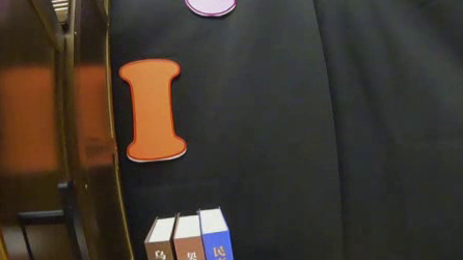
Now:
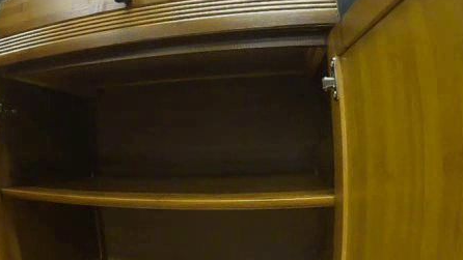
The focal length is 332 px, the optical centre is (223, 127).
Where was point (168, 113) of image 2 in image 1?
out of view
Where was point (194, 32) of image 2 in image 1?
out of view
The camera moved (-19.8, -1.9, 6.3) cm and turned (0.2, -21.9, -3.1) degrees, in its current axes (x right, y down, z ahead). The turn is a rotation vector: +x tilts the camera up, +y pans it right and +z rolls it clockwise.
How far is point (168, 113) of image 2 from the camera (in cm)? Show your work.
Same point in image 1: out of view, so can't triangulate
Estimated depth ≈ 84.1 cm
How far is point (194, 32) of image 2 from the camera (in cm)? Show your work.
Same point in image 1: out of view, so can't triangulate
Estimated depth ≈ 42.3 cm
